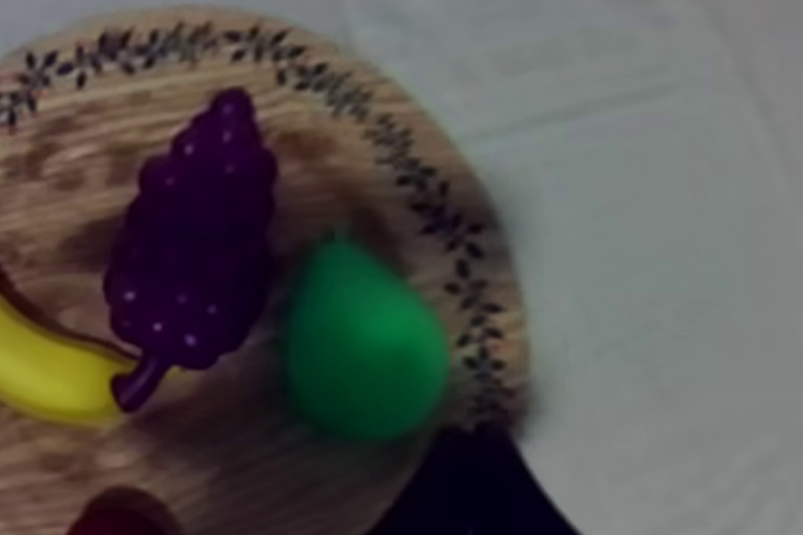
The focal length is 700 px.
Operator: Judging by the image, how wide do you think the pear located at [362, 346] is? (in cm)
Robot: I'd put it at 6.2 centimeters.
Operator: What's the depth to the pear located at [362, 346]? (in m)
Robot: Roughly 0.235 meters from the viewpoint.
